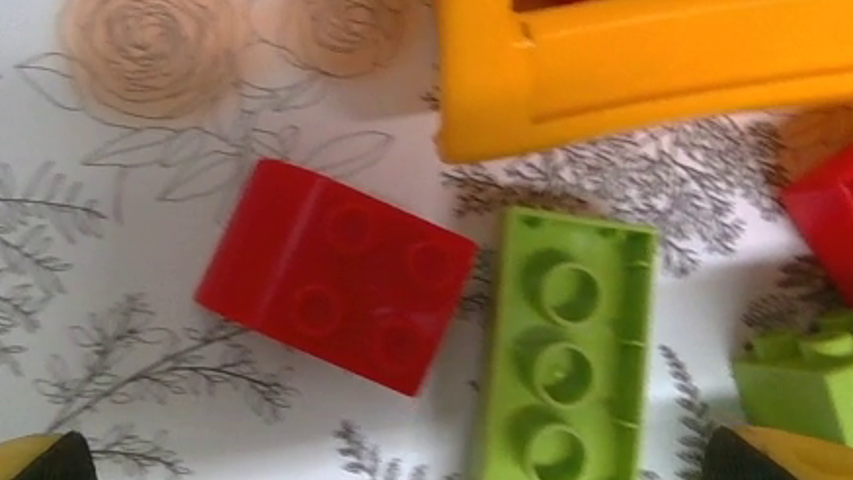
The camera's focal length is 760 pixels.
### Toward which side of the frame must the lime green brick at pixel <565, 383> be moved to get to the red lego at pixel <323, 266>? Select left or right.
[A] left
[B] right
[A]

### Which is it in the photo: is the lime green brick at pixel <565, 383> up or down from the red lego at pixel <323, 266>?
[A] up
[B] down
[B]

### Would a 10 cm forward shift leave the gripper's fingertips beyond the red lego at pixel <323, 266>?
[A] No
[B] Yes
[B]

